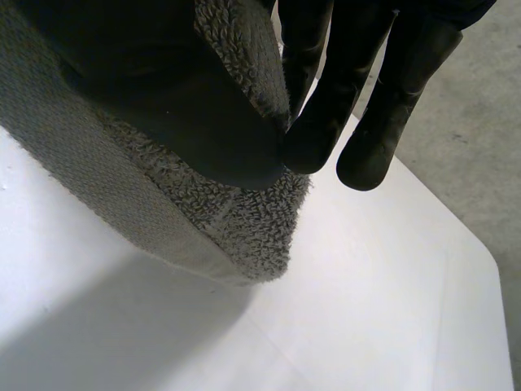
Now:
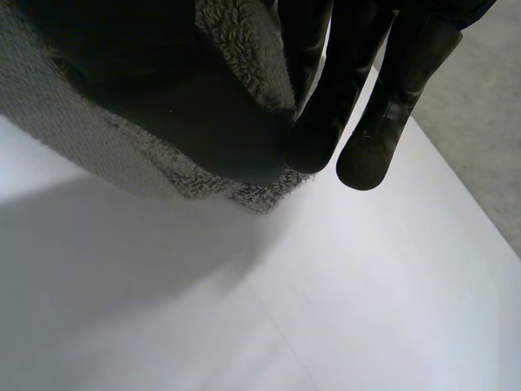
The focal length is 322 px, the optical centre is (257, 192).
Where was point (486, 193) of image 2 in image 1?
[435, 181]
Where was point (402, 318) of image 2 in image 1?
[349, 295]
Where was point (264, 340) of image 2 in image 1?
[235, 321]
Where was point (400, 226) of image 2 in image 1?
[348, 224]
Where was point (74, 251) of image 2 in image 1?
[98, 277]
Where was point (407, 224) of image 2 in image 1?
[354, 221]
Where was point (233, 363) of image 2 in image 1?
[212, 338]
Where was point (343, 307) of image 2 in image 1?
[297, 292]
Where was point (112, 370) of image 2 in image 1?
[133, 347]
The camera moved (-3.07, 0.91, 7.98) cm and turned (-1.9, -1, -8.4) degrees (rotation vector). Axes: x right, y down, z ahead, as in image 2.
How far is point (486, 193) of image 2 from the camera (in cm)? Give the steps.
Same point in image 1: (435, 181)
Lens distortion: small
Without the rotation = (435, 181) rotated by (1.9, 1, 8.4) degrees = (443, 197)
Disparity in x = 443 - 486 = -43 px
Pixels from centre = 443 - 257 = 186 px
Depth = (focal length * move right - pixels from centre * move ahead) / disparity = (322 * (-3.07) - 186 * 7.98) / (-43) = (-988.54 - 1484.28) / (-43) = -2472.82 / (-43) = 57.5 cm
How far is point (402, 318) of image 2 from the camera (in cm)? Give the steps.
Same point in image 1: (349, 295)
Lens distortion: small
Without the rotation = (349, 295) rotated by (1.9, 1, 8.4) degrees = (339, 296)
Disparity in x = 339 - 402 = -63 px
Pixels from centre = 339 - 257 = 82 px
Depth = (focal length * move right - pixels from centre * move ahead) / disparity = (322 * (-3.07) - 82 * 7.98) / (-63) = (-988.54 - 654.36) / (-63) = -1642.9 / (-63) = 26.1 cm
